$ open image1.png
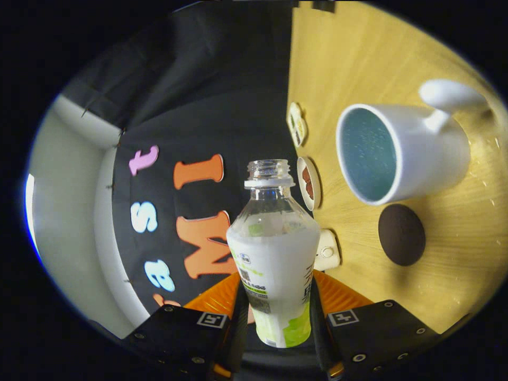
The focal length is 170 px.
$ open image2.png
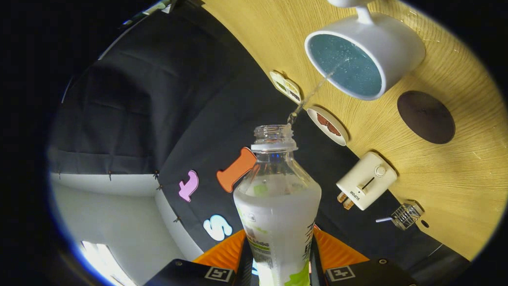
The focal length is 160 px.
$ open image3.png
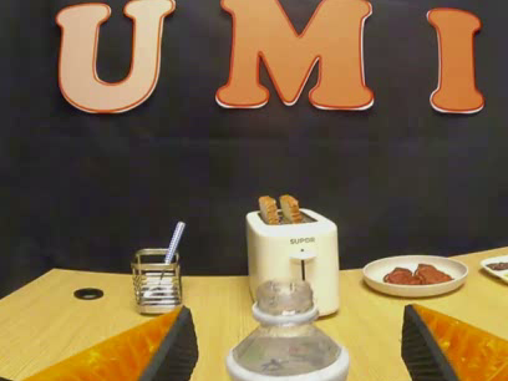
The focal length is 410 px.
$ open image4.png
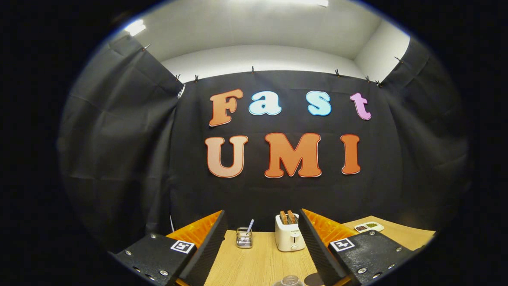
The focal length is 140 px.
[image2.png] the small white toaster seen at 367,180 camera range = 31.2 cm
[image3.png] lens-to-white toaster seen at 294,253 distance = 51.2 cm
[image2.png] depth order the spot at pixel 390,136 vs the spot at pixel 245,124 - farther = The spot at pixel 245,124
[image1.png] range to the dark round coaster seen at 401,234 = 14.0 cm
